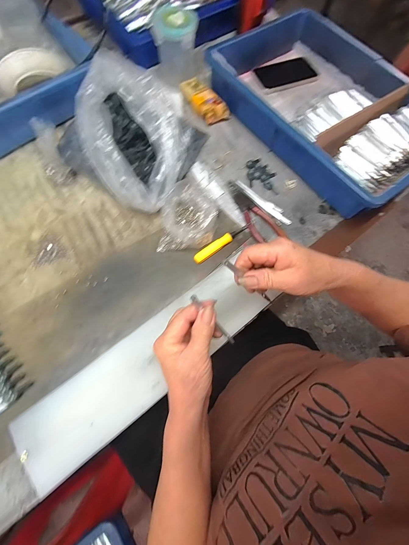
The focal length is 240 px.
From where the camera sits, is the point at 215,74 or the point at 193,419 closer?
the point at 193,419

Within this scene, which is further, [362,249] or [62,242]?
[362,249]

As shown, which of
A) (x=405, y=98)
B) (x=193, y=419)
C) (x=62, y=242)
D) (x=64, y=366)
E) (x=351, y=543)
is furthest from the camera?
(x=405, y=98)

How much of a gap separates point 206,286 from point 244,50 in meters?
0.505

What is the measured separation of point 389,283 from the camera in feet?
0.887

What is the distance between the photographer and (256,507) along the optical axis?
204mm

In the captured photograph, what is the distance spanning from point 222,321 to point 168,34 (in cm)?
51.3

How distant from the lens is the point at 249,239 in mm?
412

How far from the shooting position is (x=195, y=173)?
45.1 cm

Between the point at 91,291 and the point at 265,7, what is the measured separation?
667mm

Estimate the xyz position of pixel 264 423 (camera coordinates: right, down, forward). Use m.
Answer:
(0.067, 0.167, 0.265)

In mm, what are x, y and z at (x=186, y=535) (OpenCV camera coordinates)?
(-17, 239, 218)

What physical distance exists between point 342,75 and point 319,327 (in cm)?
82.6

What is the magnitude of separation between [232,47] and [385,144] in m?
0.350

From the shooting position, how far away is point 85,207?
411 mm

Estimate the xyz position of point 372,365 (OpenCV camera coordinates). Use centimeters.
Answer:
(15.7, 8.7, 22.5)

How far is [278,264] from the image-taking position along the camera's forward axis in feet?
0.821

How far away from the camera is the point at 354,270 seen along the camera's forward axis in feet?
0.858

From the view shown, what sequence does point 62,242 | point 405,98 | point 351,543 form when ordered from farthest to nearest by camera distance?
point 405,98 → point 62,242 → point 351,543

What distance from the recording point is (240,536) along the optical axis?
0.631ft

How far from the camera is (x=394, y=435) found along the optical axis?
0.592ft

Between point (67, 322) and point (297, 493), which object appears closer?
point (297, 493)

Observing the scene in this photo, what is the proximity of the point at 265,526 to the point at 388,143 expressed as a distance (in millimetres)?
564
